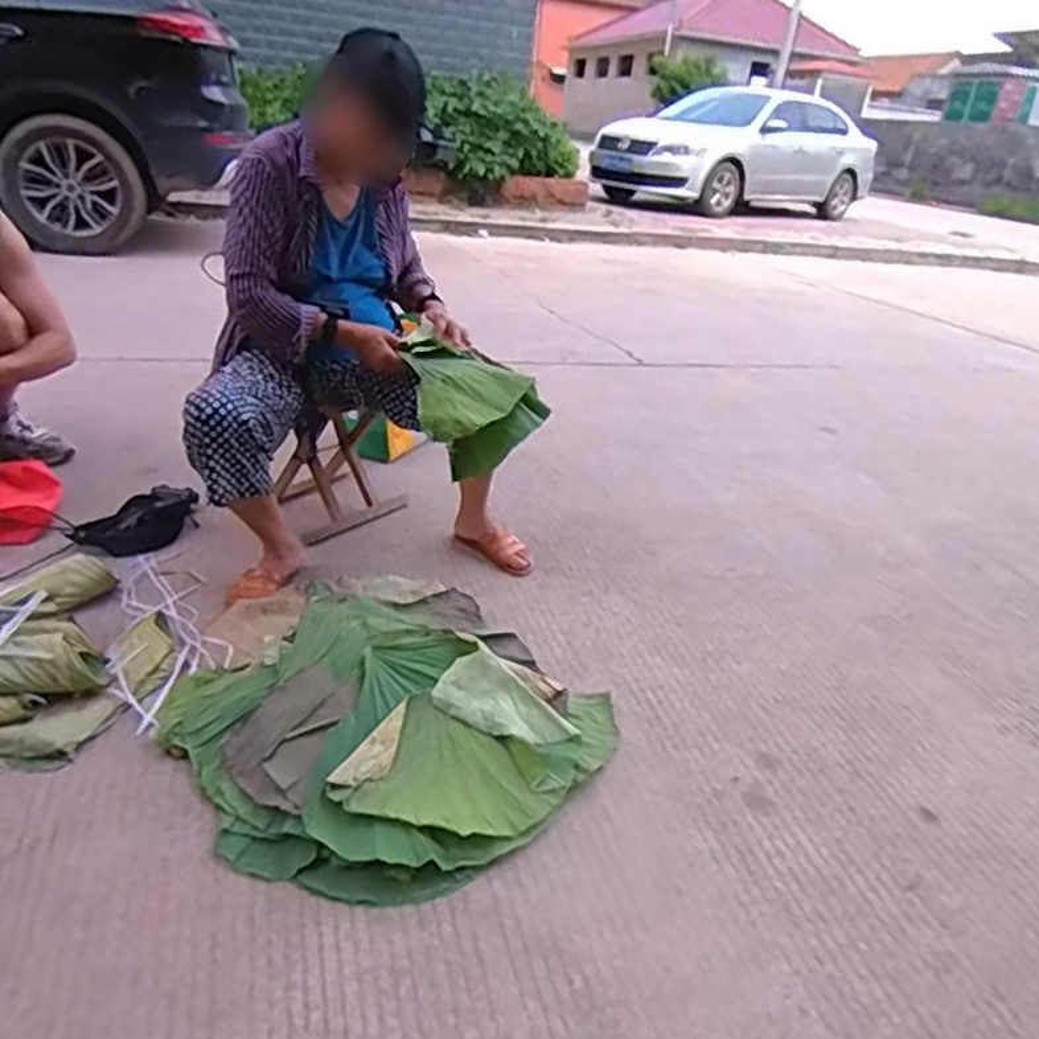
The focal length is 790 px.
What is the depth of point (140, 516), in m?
1.749
